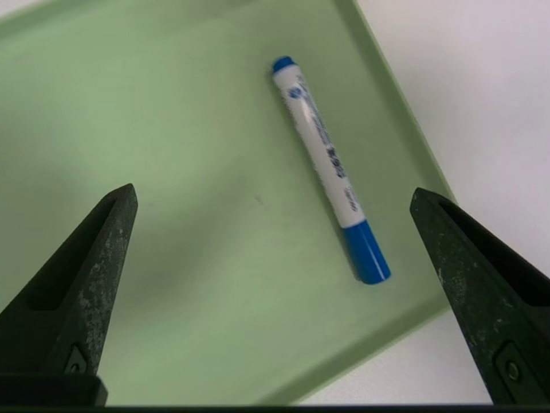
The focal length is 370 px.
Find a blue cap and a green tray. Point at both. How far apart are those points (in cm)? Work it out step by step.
Blue cap: at (366, 252), depth ≈ 21.9 cm
Green tray: at (21, 126), depth ≈ 21.0 cm
Gap in the image plane ≈ 21.3 cm
Depth gap = 21.9 - 21.0 = 0.9 cm
Distance = sqrt(gap in the image plane^2 + depth gap^2) = sqrt(21.3^2 + 0.9^2) = 21.3 cm
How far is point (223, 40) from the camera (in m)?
0.227
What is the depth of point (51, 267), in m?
0.084
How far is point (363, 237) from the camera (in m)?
0.218
